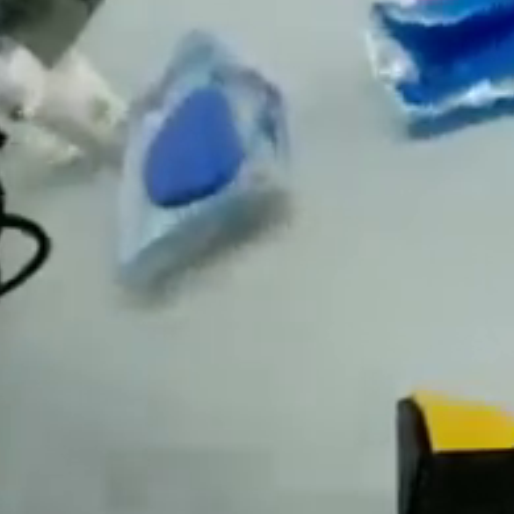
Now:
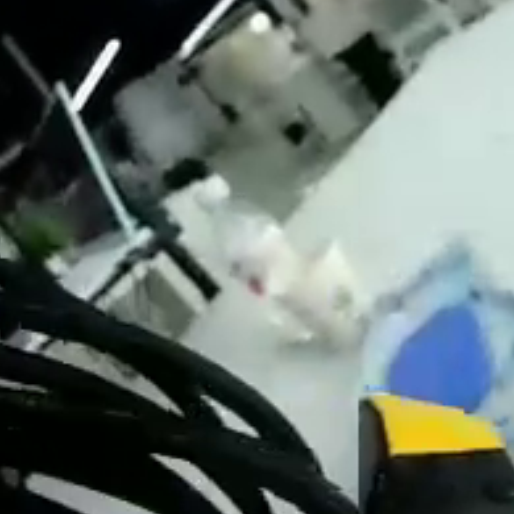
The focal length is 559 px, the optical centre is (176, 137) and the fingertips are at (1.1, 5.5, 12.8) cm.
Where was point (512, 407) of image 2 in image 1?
[259, 170]
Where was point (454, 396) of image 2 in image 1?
[204, 172]
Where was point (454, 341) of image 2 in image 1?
[200, 124]
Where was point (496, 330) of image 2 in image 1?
[240, 106]
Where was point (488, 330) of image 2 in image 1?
[233, 107]
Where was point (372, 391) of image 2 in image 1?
[133, 190]
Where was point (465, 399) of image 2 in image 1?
[214, 173]
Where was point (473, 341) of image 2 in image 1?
[219, 120]
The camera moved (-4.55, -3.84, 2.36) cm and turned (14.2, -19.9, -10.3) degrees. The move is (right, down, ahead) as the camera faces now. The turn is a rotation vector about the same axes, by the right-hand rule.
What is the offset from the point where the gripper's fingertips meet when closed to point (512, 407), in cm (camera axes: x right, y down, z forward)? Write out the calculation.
In image 1: (259, 170)
Lens distortion: too large to triangulate
Depth by eye ~ 22.4 cm
Right of the camera ~ 17.3 cm
Down from the camera ~ 13.9 cm
Offset = (right, down, depth) - fingertips = (17.3, 13.9, 22.4) - (1.1, 5.5, 12.8) = (16.2, 8.4, 9.6) cm
Would closing now pinch that exact spot? no
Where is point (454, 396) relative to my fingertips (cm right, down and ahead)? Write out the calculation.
In image 1: (204, 172)
Lens distortion: too large to triangulate
Depth by eye ~ 27.1 cm
Right of the camera ~ 16.2 cm
Down from the camera ~ 15.1 cm
Offset = (right, down, depth) - fingertips = (16.2, 15.1, 27.1) - (1.1, 5.5, 12.8) = (15.1, 9.6, 14.3) cm
Would closing now pinch that exact spot? no
